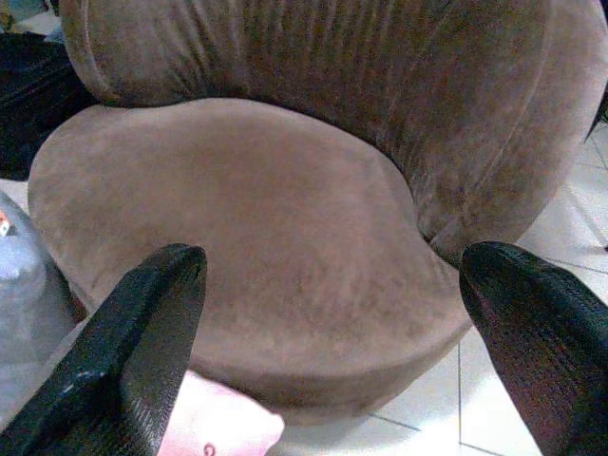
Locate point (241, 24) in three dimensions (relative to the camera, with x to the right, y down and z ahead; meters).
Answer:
(-0.115, -0.387, 0.743)

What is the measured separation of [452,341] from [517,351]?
0.494 meters

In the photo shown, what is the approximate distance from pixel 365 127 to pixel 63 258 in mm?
548

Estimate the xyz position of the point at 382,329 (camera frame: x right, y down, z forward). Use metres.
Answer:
(0.100, 0.131, 0.474)

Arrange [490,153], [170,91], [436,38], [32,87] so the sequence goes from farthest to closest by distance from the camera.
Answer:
[32,87], [170,91], [436,38], [490,153]

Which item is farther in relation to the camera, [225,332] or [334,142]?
[334,142]

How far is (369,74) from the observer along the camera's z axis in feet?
2.247

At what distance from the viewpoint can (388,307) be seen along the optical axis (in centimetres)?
48.8

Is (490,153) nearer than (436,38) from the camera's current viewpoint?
Yes

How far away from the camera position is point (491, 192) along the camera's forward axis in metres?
0.455

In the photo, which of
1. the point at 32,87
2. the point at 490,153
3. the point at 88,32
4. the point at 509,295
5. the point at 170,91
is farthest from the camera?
the point at 32,87

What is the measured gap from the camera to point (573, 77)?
0.429m

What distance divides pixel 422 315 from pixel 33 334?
572 millimetres

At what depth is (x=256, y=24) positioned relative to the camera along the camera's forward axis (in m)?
0.737

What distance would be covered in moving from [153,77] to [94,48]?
0.105 metres

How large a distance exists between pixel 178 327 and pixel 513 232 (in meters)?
0.474

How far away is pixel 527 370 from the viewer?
0.254ft

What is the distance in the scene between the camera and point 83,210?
0.546 metres

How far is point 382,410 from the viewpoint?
2.515 ft

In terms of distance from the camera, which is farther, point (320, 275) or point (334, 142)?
point (334, 142)

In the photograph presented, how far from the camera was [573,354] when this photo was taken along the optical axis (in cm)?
6.4

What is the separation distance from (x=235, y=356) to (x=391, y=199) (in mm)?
347

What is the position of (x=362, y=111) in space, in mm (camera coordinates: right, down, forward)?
(115, -211, 723)
